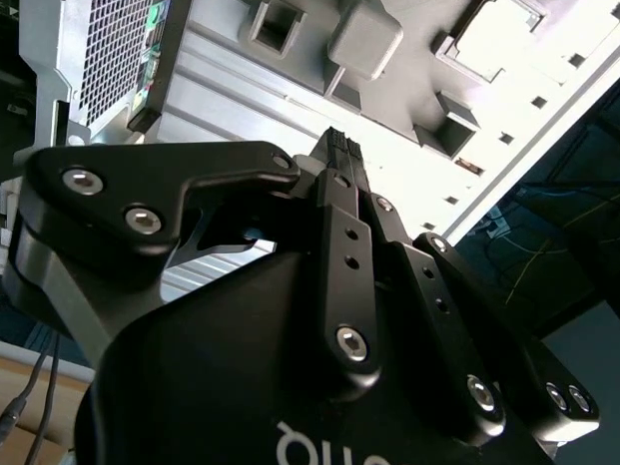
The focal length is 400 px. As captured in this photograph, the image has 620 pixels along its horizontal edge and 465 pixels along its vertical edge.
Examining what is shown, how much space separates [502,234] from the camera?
146.3 cm

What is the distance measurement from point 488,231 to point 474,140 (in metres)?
1.198

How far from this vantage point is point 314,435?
2.41 inches

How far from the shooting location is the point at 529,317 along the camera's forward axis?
1.734 m

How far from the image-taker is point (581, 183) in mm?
1288

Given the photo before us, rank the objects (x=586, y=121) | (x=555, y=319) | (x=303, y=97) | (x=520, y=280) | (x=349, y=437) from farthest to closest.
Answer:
(x=555, y=319) → (x=520, y=280) → (x=586, y=121) → (x=303, y=97) → (x=349, y=437)

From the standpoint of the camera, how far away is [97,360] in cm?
6.9

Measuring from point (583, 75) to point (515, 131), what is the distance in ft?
0.215

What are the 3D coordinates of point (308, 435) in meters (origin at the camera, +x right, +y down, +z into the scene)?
(0.000, 0.031, 0.061)

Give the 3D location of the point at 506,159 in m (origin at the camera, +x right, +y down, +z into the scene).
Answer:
(0.191, -0.071, 0.384)

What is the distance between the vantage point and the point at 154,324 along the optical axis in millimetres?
63

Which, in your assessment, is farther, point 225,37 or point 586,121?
point 586,121

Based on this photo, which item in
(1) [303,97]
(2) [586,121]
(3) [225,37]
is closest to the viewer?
(3) [225,37]

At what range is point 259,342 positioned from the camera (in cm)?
7.0

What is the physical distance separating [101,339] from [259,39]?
272mm

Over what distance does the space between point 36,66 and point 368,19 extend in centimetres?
15.7

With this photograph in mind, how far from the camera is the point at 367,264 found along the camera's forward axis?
0.094m

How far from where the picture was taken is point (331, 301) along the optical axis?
76 mm

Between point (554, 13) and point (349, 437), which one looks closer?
point (349, 437)

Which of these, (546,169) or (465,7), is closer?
(465,7)

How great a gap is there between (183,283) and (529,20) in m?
0.450

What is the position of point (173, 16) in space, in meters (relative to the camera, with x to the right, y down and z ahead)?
(-0.106, -0.167, 0.300)

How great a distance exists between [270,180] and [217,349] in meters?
0.057
